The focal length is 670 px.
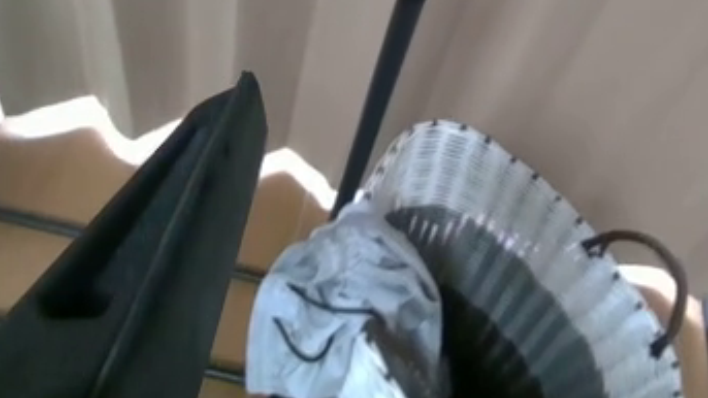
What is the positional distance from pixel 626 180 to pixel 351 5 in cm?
54.9

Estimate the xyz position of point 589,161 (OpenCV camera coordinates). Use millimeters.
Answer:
(396, -60, 1084)

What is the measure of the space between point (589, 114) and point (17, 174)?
879 millimetres

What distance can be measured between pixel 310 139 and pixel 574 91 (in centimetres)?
44.0

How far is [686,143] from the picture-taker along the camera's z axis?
0.980 m

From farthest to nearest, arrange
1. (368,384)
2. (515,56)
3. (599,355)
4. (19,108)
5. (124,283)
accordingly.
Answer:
1. (19,108)
2. (515,56)
3. (599,355)
4. (368,384)
5. (124,283)

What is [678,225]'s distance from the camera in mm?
1122

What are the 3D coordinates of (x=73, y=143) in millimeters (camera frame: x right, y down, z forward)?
(-436, -92, 1150)

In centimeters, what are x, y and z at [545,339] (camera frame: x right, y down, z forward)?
(24.9, 18.1, 85.5)

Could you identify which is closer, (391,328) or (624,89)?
(391,328)

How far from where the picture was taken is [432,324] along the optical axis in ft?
2.084

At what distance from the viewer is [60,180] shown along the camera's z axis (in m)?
1.117

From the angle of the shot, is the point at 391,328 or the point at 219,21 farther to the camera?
the point at 219,21

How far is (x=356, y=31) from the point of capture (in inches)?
36.86

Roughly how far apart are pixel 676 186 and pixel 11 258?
1.015 metres

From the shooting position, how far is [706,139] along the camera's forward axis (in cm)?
96.1

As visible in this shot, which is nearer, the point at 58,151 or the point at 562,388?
the point at 562,388

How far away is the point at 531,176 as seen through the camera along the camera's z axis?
0.746 m

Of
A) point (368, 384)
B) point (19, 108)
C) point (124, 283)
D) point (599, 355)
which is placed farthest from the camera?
point (19, 108)

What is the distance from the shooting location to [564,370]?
33.01 inches

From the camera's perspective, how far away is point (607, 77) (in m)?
0.941

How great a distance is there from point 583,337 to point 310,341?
342 millimetres

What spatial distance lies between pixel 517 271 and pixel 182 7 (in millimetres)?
575
